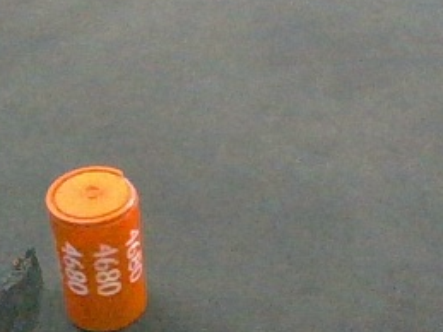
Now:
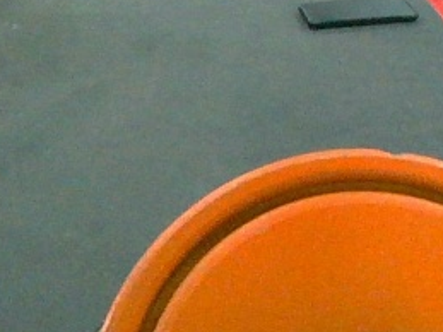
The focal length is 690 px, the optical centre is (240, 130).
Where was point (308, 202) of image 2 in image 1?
moved
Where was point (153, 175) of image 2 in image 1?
[167, 70]
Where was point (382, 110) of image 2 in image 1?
[410, 30]
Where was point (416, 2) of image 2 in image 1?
out of view
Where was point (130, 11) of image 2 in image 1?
out of view
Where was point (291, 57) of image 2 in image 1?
out of view
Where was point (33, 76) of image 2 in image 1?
out of view
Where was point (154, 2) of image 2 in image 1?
out of view
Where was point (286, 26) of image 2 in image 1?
out of view
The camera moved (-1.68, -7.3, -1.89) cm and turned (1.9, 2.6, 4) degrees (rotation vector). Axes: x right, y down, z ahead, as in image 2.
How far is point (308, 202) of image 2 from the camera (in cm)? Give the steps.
Same point in image 1: it moved, so can't triangulate
Depth by eye ≈ 7.0 cm
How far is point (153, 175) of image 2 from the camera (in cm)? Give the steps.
Same point in image 1: (167, 70)
Lens distortion: small
Corrected for the turn = (167, 70) rotated by (-1.9, -2.6, -4) degrees = (132, 99)
Shift in y = 99 − 175 = -76 px
Pixels from centre = 99 − 130 = -31 px
Depth = (focal length × move down − pixels from centre × move ahead) ÷ shift = (690 × (-7.3) − (-31) × (-1.89)) ÷ (-76) = (-5037 − 58.59) ÷ (-76) = -5095.59 ÷ (-76) = 67.0 cm
